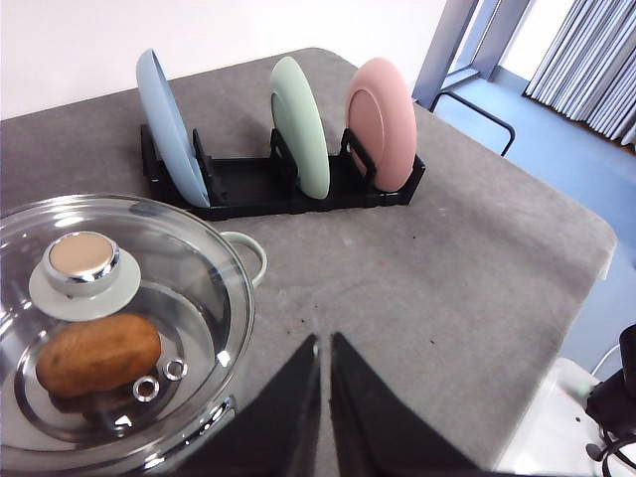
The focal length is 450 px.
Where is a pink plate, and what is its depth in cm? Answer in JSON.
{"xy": [381, 114], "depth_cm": 63.8}
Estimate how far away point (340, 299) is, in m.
0.585
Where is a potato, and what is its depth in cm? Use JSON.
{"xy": [97, 355], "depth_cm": 36.0}
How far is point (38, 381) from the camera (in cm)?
35.9
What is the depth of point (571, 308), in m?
0.678
